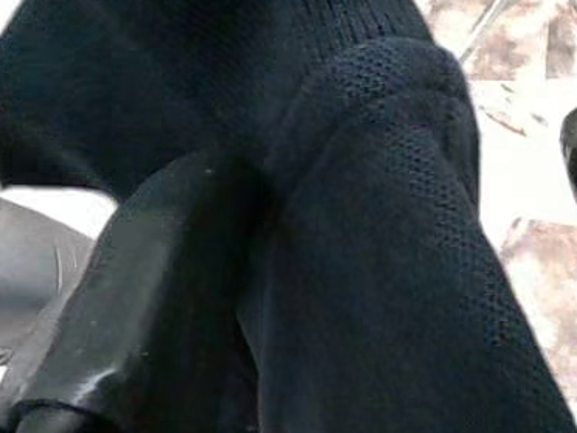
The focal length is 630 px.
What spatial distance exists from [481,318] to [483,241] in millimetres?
11

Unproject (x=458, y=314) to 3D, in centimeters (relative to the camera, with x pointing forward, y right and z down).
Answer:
(7.0, 1.9, 1.1)

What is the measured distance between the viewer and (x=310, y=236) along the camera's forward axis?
8.8cm

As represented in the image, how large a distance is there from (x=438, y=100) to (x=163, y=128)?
0.156 feet

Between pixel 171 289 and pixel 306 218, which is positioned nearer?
pixel 171 289

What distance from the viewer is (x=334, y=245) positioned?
0.276ft

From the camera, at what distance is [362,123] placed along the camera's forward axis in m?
0.081

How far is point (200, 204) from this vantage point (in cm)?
7.8

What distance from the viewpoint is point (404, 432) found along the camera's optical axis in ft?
0.252

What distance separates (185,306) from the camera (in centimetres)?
6.7

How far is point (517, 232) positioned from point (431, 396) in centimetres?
90.9

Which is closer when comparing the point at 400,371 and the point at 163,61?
the point at 400,371

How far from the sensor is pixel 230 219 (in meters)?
0.081

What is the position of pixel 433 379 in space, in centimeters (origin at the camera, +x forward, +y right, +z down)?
(7.1, 1.7, 1.9)

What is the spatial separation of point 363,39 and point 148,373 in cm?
5.0

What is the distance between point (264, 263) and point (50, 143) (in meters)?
0.047

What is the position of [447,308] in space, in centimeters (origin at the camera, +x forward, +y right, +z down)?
(7.1, 1.8, 1.0)

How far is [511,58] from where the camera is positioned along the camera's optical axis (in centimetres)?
111.3

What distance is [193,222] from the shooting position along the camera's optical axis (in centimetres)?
7.5

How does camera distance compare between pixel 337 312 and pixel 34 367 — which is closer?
pixel 34 367
